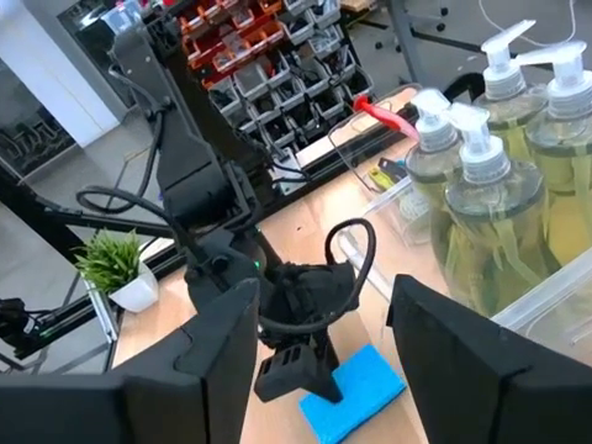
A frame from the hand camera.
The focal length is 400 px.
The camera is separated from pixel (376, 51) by 372 centimetres.
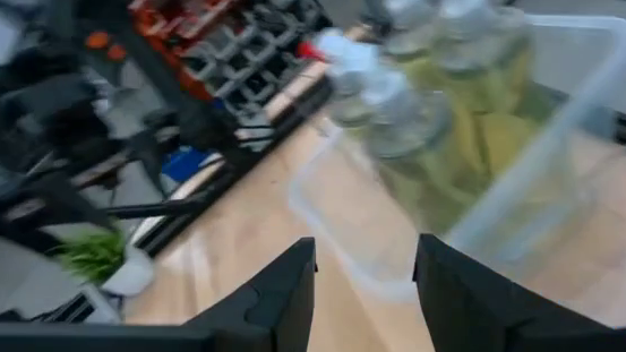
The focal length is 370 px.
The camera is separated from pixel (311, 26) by 221 centimetres.
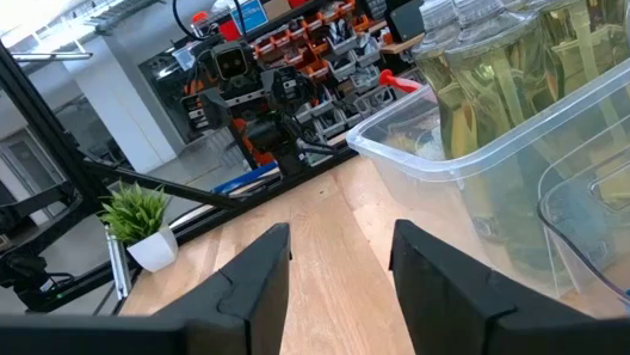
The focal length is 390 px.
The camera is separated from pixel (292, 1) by 217 centimetres.
